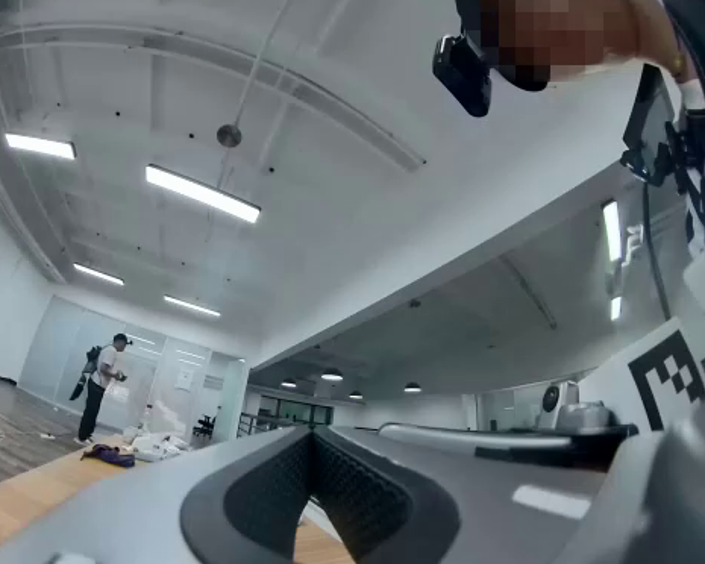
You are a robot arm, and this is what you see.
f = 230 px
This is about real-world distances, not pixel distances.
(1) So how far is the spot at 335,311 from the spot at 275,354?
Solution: About 2.06 metres, straight-line.
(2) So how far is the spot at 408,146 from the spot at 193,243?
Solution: About 3.83 metres, straight-line.
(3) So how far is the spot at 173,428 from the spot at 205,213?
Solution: About 4.65 metres, straight-line.
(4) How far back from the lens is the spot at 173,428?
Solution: The depth is 3.44 metres.
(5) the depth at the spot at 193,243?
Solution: The depth is 3.66 metres.
